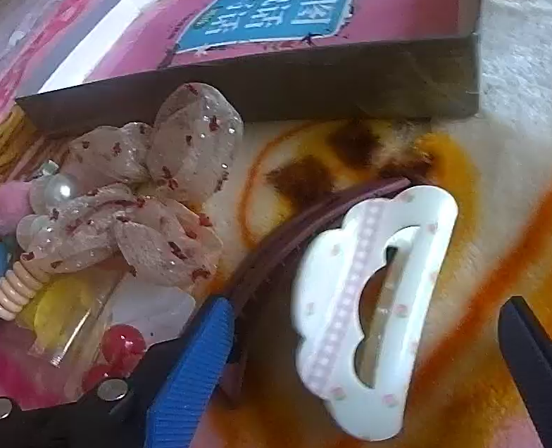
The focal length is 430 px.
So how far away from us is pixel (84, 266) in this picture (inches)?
6.5
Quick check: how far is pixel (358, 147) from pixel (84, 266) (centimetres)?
12.3
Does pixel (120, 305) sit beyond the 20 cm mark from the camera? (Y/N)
N
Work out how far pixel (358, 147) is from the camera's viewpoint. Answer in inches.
6.8
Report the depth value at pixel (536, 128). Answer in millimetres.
143
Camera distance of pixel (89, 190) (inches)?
7.6
